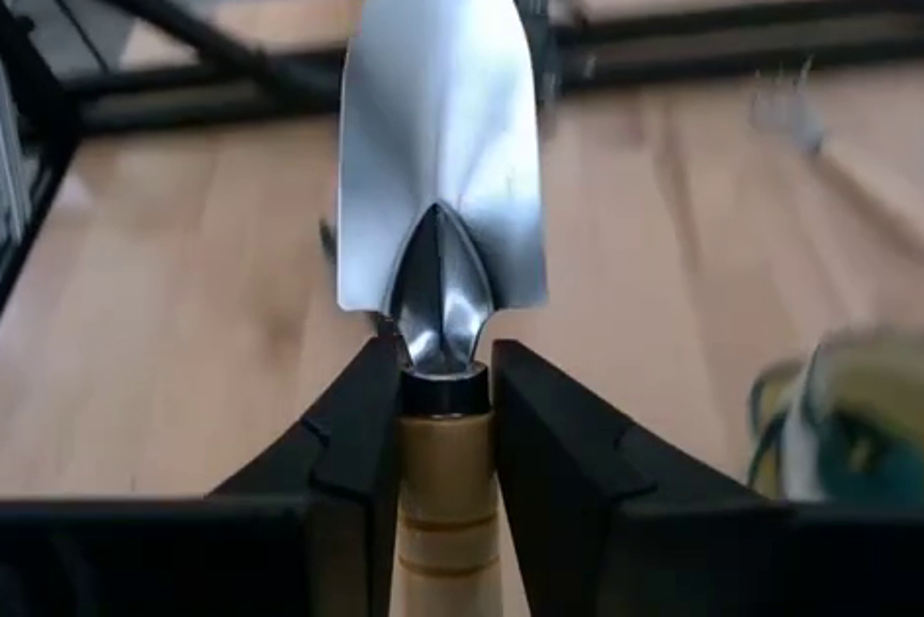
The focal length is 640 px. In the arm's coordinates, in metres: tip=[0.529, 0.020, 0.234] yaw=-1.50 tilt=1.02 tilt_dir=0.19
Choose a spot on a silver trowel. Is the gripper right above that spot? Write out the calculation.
Silver trowel: pixel (439, 128)
Going straight down, the gripper lands at: (452, 371)
Offset right in the picture ≈ 0.002 m
Offset up in the picture ≈ 0.029 m
Picture right, in the arm's axes = (cos(yaw), sin(yaw)) = (cos(-1.50), sin(-1.50)) = (0.071, -0.997)
Picture up, in the arm's axes = (-sin(yaw), cos(yaw)) = (0.997, 0.071)
Move = offset right × picture right + offset up × picture up = 0.002 × (0.071, -0.997) + 0.029 × (0.997, 0.071) = (0.029, 0.000) m
Target = tip + move = (0.529, 0.020) + (0.029, 0.000) = (0.558, 0.020) m
Length of the move = √(0.029² + 0.000²) = 0.029 m
Lined up (within 0.02 m)? 0.029 ≥ 0.02, so no
